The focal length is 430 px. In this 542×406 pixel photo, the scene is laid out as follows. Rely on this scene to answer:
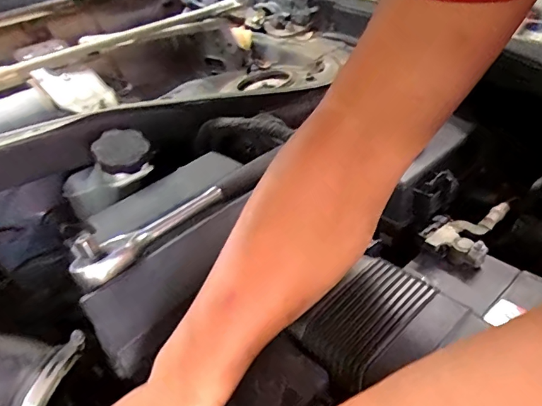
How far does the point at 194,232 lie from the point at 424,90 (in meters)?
0.219

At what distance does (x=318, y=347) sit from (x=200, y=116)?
1.201 ft

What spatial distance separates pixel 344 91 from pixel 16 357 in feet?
1.181

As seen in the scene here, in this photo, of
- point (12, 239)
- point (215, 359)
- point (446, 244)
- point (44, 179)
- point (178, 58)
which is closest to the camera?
point (215, 359)

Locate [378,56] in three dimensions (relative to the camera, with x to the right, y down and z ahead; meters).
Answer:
(0.073, -0.100, 0.295)

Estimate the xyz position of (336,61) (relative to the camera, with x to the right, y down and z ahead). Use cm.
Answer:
(10.2, -22.0, 67.2)

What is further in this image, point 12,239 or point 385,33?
point 12,239

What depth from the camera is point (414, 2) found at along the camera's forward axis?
0.281 meters

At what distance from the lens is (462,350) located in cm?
19.3

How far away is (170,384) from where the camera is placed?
29.0cm

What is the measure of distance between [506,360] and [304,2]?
2.305 ft

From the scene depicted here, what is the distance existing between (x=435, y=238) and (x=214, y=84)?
0.424 m

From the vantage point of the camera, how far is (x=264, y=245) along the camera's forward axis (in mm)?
302

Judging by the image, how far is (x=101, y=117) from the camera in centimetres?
50.9

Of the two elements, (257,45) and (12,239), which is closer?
(12,239)

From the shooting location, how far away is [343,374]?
0.992ft

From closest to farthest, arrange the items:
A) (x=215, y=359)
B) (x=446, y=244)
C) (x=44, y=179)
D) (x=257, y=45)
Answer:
(x=215, y=359) < (x=446, y=244) < (x=44, y=179) < (x=257, y=45)

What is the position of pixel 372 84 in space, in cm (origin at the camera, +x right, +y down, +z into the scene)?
(6.9, -8.0, 29.4)

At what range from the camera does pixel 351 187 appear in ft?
0.980

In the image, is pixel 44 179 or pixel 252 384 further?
pixel 44 179

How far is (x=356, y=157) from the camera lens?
29.5 centimetres

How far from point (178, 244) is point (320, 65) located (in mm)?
417

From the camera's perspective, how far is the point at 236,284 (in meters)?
0.299
